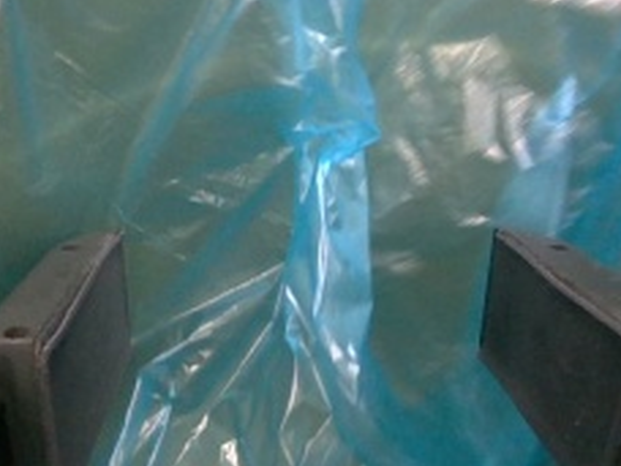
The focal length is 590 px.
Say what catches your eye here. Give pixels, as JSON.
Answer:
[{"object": "bag", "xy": [325, 175]}]

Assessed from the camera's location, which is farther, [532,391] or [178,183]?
[178,183]

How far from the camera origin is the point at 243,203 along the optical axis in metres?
0.18

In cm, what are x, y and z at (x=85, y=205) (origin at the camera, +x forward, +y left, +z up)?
(17.4, 6.8, 0.8)

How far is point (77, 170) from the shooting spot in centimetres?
17.3

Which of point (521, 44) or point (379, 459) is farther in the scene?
point (521, 44)

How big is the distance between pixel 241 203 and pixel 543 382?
0.350 feet

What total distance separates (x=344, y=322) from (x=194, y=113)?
7.6cm

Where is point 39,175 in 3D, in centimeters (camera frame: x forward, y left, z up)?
(17.1, 8.1, 1.7)

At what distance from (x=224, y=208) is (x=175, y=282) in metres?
0.03

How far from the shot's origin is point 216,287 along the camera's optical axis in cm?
17.2

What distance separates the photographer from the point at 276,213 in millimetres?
175

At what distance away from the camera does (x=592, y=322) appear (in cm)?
7.9

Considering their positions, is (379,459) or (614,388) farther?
(379,459)

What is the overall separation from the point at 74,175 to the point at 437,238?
10.9 cm

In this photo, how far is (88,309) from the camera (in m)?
0.08

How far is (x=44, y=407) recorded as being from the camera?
6.8cm

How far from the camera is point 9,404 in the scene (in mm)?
67
